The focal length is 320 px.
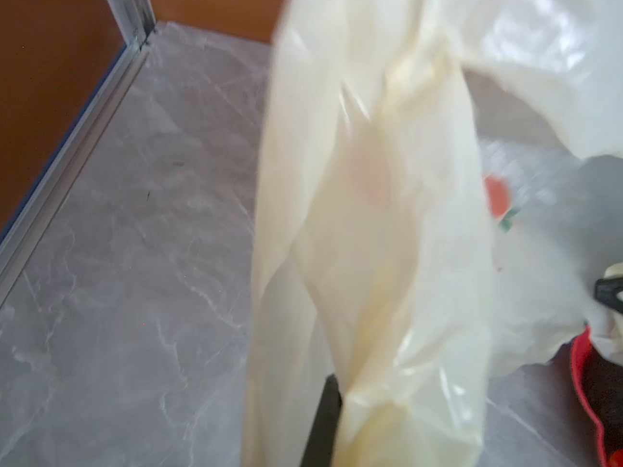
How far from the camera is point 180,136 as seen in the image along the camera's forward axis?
0.41 metres

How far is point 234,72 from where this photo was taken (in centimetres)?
46.8

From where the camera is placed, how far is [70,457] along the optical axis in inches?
11.10

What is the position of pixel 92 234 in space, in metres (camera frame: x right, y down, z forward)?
(-0.221, 0.000, 0.356)

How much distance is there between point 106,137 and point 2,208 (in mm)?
118

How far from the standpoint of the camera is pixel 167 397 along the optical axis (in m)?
0.30

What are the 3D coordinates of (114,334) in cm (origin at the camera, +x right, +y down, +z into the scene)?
(-17.5, 8.4, 31.9)

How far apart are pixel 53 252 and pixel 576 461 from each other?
1.771ft

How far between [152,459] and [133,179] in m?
0.26

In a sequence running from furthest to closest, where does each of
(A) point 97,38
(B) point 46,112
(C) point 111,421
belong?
1. (A) point 97,38
2. (B) point 46,112
3. (C) point 111,421

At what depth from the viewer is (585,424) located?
31.1 cm

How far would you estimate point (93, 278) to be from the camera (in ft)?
1.11

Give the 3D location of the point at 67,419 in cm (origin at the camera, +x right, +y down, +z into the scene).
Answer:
(-19.3, 13.8, 29.1)

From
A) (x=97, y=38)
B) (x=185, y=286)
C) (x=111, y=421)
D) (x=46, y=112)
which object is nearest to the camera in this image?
(x=111, y=421)

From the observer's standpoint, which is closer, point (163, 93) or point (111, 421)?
point (111, 421)

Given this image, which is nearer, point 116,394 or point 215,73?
point 116,394

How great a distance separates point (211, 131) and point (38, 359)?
0.27 m

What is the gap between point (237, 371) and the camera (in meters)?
0.31

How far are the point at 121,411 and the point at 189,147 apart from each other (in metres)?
0.26

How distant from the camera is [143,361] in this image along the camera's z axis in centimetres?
31.2

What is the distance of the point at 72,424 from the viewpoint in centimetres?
29.0

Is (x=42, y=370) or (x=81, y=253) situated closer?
(x=42, y=370)

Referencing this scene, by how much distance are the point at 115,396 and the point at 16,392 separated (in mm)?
75
